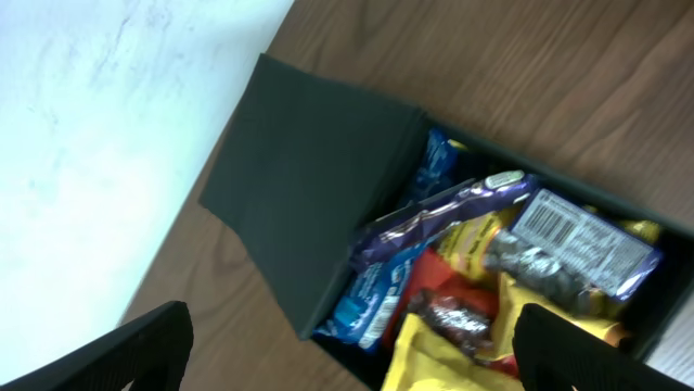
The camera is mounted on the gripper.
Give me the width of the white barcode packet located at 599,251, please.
To fit around the white barcode packet located at 599,251, the fingers should spread 4 cm.
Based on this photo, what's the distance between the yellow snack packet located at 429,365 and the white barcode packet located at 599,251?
The distance separating the yellow snack packet located at 429,365 and the white barcode packet located at 599,251 is roughly 13 cm.
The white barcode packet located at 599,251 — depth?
From where the picture was taken, the white barcode packet located at 599,251 is about 21 cm away.
